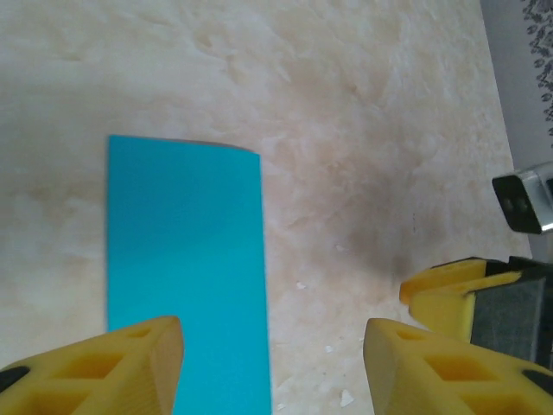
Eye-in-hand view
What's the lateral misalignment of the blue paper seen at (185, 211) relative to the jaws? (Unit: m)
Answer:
left by 0.053 meters
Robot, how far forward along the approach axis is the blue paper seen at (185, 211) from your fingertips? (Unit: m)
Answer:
about 0.115 meters
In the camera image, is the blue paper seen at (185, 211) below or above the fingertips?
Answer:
above
